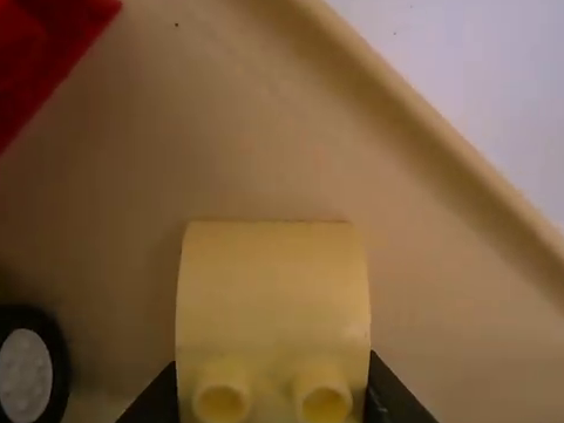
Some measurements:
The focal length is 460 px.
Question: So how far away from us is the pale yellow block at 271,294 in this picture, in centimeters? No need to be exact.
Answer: 8

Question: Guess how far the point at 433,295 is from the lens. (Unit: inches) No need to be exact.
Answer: 4

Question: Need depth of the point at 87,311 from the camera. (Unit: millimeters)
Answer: 94

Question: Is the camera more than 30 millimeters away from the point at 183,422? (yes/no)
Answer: Yes.

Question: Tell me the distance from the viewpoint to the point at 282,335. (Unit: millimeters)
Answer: 76

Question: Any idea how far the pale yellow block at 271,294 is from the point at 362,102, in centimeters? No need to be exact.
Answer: 4

